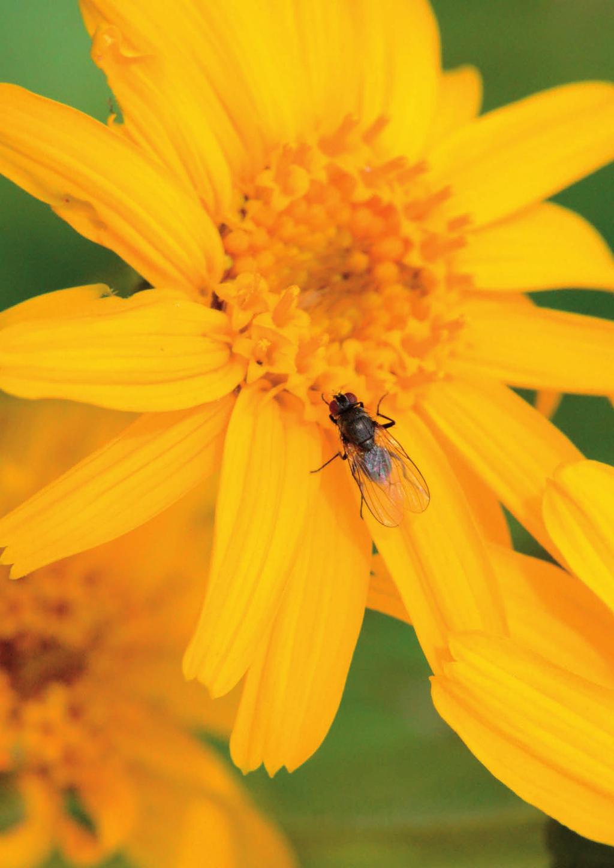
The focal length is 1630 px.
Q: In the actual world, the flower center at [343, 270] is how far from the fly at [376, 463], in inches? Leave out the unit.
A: 0.4
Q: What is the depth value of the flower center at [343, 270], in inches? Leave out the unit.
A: 3.3
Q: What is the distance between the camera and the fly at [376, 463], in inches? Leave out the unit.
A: 3.1
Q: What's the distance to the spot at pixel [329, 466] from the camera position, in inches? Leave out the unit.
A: 3.1
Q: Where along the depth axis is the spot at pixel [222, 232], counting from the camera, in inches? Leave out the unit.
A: 3.0
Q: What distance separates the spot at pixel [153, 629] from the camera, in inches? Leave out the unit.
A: 3.5
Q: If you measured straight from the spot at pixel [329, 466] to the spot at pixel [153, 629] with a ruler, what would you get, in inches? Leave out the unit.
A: 0.6
